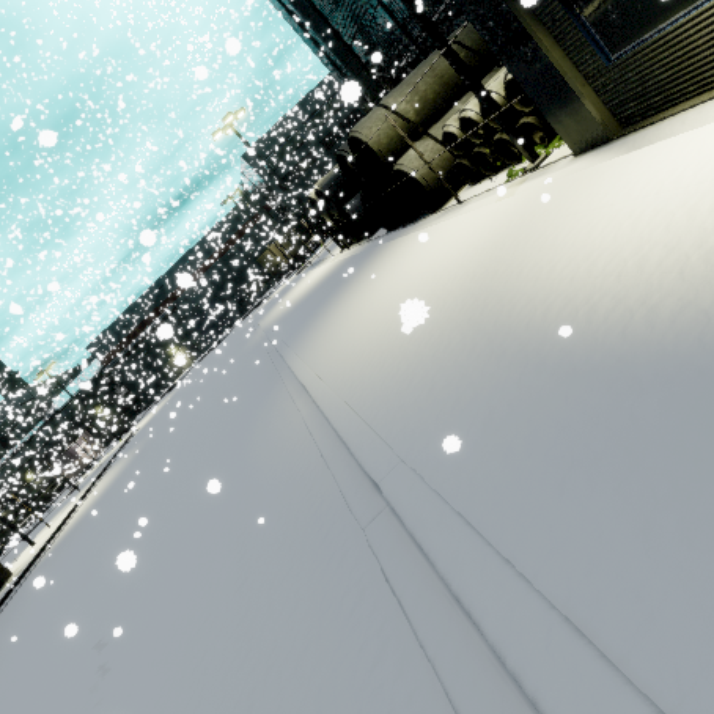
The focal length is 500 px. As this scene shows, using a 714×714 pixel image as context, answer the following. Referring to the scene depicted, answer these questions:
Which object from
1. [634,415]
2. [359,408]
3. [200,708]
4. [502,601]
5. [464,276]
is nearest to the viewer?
[502,601]

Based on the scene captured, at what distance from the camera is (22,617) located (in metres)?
14.9

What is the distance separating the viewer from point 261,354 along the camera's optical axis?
21.4m

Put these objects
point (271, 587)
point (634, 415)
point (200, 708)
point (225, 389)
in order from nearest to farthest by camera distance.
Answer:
point (634, 415), point (200, 708), point (271, 587), point (225, 389)

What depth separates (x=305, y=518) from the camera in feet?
20.1

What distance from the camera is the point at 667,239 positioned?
14.9 feet

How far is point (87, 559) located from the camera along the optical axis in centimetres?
1449

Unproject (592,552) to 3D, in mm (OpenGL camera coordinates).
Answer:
(1192, -998, -2763)

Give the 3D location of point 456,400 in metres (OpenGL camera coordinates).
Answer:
(0.95, -0.41, -5.06)

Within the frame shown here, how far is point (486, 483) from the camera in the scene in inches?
148

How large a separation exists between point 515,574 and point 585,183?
6.10m

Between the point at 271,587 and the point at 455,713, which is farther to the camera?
the point at 271,587

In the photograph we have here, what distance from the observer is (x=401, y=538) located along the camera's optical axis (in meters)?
4.33

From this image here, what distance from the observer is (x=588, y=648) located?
2.38 m

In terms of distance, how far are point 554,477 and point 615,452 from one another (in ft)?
1.30

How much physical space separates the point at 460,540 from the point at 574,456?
911 millimetres

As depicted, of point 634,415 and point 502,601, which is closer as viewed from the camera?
point 502,601

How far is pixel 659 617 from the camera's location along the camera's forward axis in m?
2.30

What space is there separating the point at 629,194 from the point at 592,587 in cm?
479

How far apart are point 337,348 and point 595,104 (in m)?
6.16

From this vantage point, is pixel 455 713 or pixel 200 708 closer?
pixel 455 713

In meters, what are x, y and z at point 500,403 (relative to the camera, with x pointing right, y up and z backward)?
(1.20, -0.38, -4.44)

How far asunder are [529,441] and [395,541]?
1.43 metres
